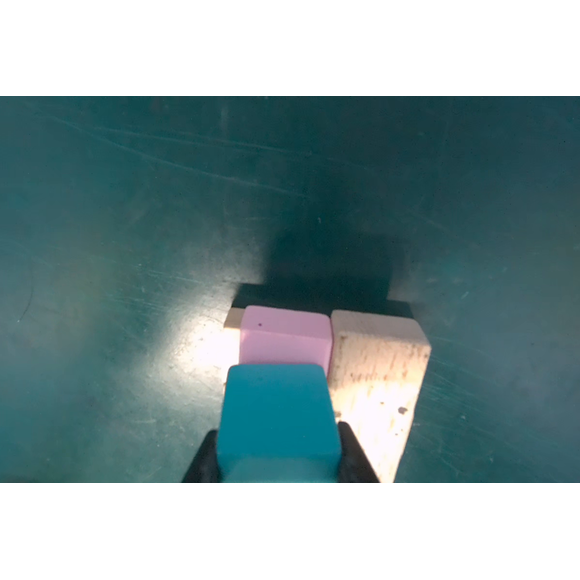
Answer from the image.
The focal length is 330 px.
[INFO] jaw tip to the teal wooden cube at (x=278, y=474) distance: 18 millimeters
